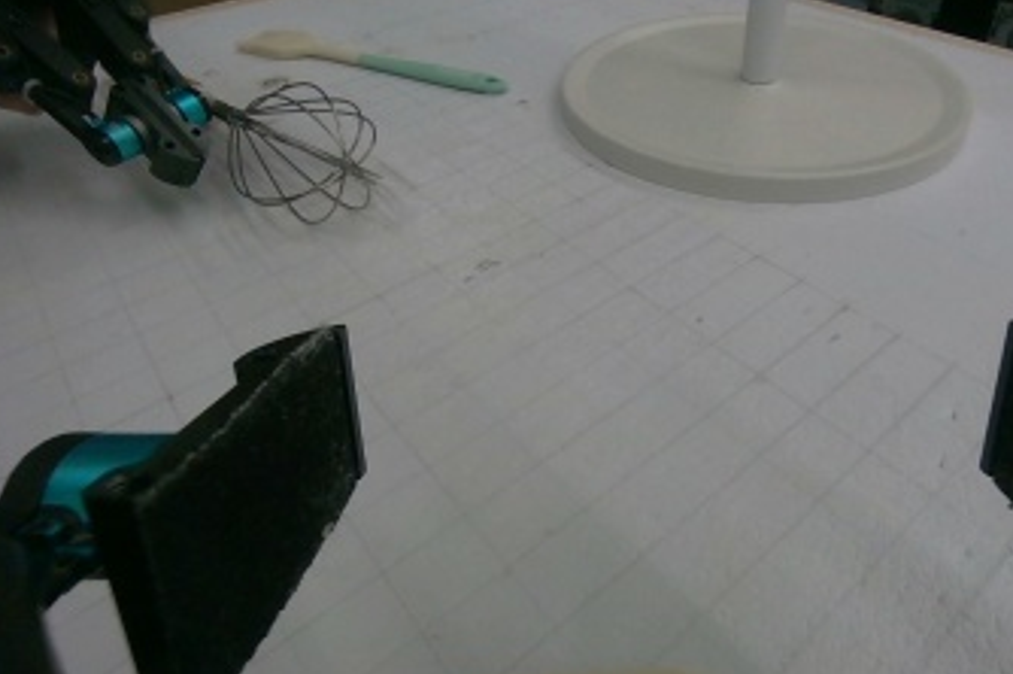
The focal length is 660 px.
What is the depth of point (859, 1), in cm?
241.9
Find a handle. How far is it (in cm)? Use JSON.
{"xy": [465, 80], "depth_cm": 37.1}
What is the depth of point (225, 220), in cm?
28.1
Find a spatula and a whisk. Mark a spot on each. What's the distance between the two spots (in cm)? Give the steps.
Spatula: pixel (277, 44), depth ≈ 42.6 cm
Whisk: pixel (304, 174), depth ≈ 30.9 cm
Difference across the image ≈ 13.2 cm
Depth difference = 42.6 − 30.9 = 11.7 cm
Straight-line distance = √(difference across the image² + depth difference²) = √(13.2² + 11.7²) = 17.6 cm
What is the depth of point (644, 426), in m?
0.19
